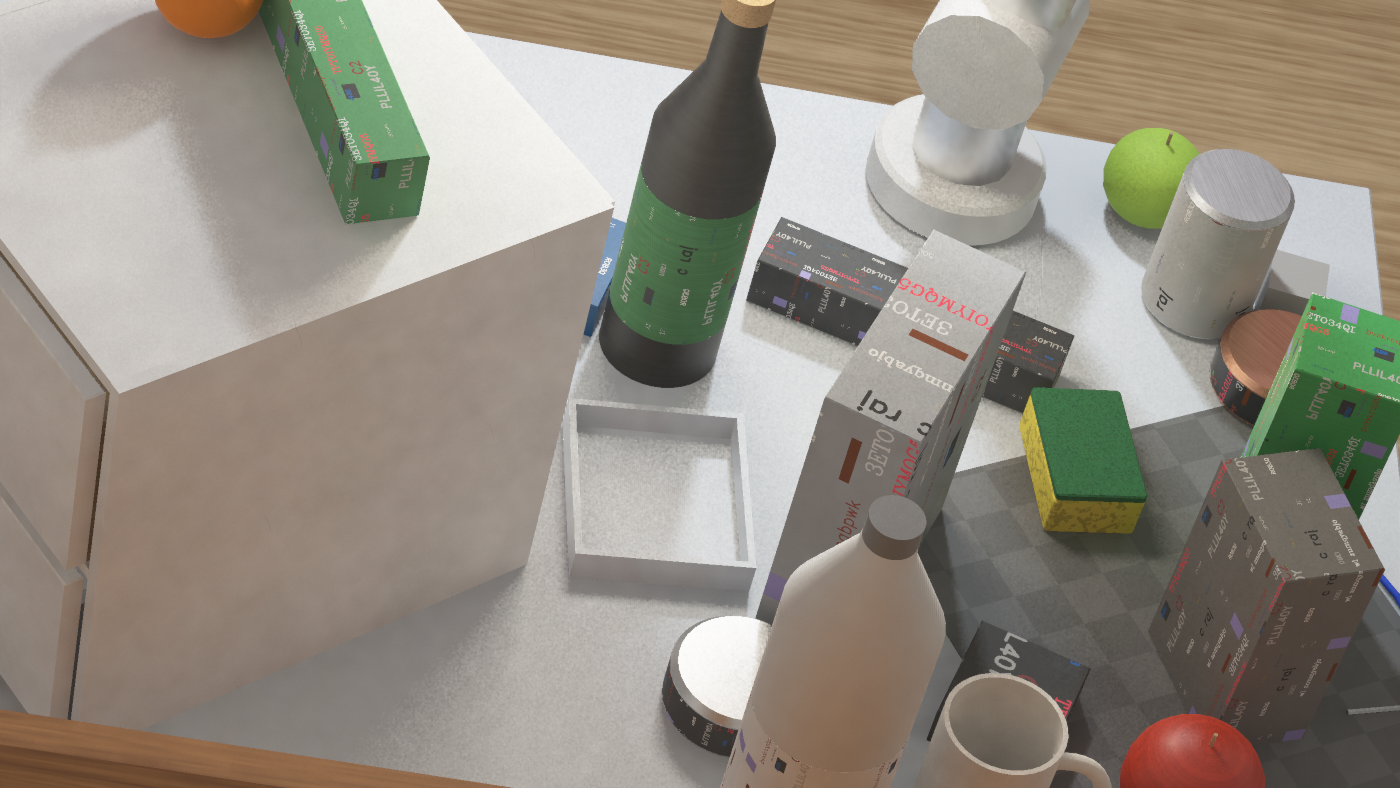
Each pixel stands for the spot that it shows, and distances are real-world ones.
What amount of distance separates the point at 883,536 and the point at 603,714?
343 millimetres

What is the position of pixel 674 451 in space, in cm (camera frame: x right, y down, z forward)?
(-1.6, 3.5, 241.6)

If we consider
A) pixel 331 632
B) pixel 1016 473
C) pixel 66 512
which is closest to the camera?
pixel 66 512

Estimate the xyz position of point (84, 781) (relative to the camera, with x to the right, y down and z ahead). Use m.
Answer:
(-0.285, 0.179, 1.817)

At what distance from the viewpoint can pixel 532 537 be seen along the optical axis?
2.32m

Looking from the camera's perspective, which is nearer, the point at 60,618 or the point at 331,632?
the point at 60,618

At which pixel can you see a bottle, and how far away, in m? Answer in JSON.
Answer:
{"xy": [844, 662], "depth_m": 2.015}

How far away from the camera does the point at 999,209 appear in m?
2.58

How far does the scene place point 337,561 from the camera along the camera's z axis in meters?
2.20

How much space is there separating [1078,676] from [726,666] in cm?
21.6

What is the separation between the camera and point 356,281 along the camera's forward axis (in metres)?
2.05

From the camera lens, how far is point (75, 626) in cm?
210.8

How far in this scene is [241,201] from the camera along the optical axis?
2.07m

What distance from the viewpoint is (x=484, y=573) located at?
7.587 ft

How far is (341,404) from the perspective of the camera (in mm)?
2092

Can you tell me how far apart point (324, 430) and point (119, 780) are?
333mm

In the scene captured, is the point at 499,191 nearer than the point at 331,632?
Yes

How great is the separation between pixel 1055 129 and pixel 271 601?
198.3 centimetres
